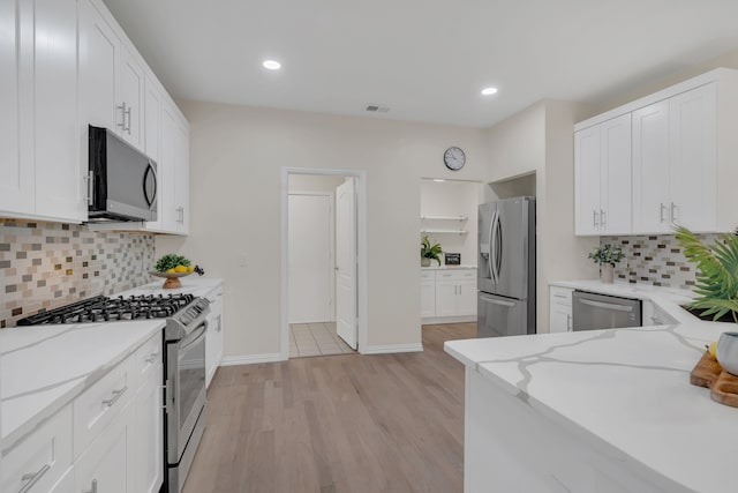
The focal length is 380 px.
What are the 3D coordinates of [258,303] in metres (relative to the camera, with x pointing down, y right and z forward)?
(0.59, -1.14, 3.92)

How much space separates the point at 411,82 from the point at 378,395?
8.88 feet

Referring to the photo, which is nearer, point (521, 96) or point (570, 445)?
point (570, 445)

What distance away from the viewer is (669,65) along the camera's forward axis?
3.07 meters

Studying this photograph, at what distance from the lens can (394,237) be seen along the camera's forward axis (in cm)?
434

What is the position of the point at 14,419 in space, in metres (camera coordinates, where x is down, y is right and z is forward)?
(0.36, -0.74, 0.79)

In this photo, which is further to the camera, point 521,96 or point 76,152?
point 521,96

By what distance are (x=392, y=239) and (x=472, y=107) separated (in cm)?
164

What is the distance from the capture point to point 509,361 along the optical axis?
1116 millimetres

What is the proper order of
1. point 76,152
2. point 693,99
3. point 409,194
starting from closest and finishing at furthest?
point 76,152, point 693,99, point 409,194

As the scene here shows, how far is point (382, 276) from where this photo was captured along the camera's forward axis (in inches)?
170

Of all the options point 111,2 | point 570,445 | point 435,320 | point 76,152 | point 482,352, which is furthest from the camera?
point 435,320

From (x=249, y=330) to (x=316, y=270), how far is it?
6.73ft

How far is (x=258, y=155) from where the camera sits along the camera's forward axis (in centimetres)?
393

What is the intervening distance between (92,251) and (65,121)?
3.84 ft

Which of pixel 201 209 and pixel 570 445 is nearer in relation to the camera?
pixel 570 445

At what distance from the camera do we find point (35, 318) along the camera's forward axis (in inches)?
69.2

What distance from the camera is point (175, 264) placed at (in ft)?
10.5

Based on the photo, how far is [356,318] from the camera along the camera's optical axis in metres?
4.32

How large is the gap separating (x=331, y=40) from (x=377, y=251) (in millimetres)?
2226

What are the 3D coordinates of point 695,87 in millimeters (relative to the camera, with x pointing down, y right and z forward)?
(-1161, 2385, 2758)

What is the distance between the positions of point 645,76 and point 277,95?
10.8 feet

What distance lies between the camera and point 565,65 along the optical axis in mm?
3064
